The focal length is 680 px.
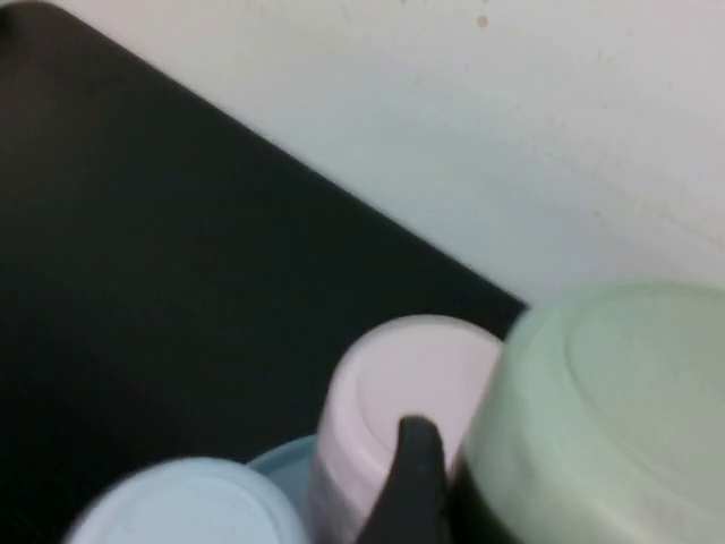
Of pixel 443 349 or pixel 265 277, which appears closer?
pixel 443 349

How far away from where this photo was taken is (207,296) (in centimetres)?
32.1

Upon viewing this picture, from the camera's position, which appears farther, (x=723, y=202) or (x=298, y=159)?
(x=298, y=159)

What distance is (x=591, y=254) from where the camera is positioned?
0.316 meters

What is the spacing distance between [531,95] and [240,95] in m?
0.179

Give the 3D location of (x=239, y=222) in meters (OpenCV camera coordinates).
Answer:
(-0.058, -0.029, 0.348)

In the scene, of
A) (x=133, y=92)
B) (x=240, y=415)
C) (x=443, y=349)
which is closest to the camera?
(x=443, y=349)

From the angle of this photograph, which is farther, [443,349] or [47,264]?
[47,264]

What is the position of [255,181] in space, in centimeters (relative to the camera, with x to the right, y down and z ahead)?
(-5.3, -5.3, 36.9)

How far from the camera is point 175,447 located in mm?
274

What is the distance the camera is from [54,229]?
0.337 metres

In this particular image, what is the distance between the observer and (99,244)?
33.3 centimetres

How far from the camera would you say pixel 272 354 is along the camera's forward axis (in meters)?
0.305

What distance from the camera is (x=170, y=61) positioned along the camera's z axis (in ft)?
1.372

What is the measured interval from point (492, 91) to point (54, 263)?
216 millimetres

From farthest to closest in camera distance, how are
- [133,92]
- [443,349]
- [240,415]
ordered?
[133,92] > [240,415] > [443,349]

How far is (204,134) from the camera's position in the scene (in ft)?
1.268

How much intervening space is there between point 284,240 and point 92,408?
120mm

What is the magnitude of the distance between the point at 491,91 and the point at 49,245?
0.218 m

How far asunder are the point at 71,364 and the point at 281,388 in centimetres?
8.9

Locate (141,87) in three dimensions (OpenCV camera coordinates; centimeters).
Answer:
(-12.4, -11.3, 40.5)

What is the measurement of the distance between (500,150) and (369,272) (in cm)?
8.4

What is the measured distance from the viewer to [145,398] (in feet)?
0.940
